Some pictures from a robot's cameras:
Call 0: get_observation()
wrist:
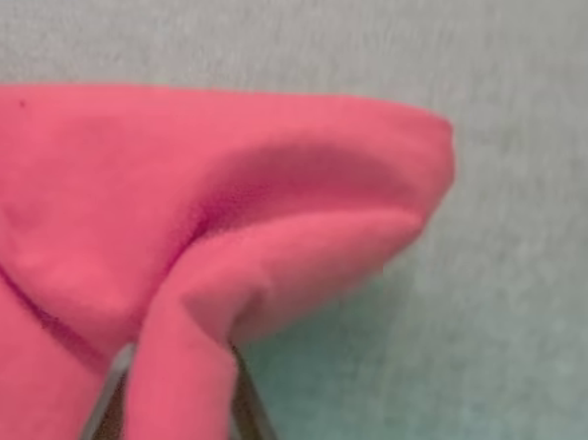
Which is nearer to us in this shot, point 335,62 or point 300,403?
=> Point 300,403 is nearer.
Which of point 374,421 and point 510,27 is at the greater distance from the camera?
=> Point 510,27, by depth.
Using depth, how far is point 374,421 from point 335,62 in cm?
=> Roughly 11.0 centimetres.
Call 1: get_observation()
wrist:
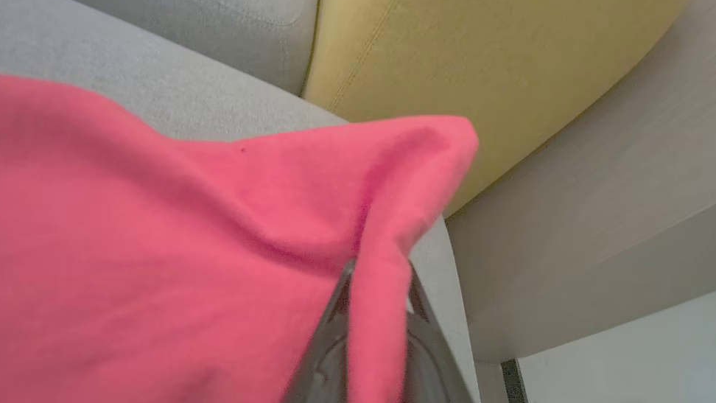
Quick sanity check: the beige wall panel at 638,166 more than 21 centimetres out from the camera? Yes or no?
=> Yes.
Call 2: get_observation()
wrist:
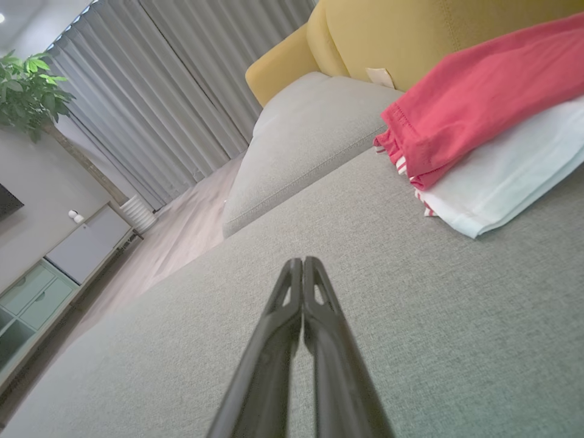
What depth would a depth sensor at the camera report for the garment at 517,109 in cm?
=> Its depth is about 18.6 centimetres.
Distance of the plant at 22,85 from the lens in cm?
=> Its depth is about 263.0 centimetres.
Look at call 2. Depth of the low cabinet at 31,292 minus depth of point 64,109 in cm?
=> Just about -98.7 centimetres.
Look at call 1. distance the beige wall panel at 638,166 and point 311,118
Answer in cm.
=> My estimate is 35.8 centimetres.
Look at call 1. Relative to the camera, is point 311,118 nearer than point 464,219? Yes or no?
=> Yes.
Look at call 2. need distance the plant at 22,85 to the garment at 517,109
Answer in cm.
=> Estimated: 363.8 centimetres.
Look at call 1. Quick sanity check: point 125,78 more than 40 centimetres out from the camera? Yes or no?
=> No.
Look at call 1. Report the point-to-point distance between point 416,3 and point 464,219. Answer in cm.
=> It comes to 34.9 centimetres.
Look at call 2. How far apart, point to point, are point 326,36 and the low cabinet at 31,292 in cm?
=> They're about 234.3 centimetres apart.
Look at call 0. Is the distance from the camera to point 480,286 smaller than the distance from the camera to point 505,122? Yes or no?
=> Yes.
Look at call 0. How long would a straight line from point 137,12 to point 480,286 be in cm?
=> Approximately 13.9 centimetres.
